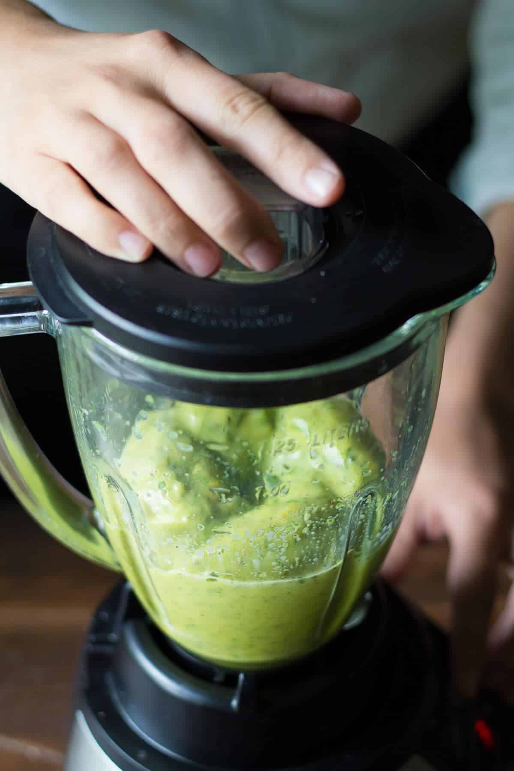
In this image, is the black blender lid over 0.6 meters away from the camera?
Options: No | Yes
No
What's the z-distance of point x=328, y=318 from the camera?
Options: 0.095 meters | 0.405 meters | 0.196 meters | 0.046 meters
0.405 meters
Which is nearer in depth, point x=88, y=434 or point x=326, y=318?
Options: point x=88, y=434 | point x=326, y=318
point x=326, y=318
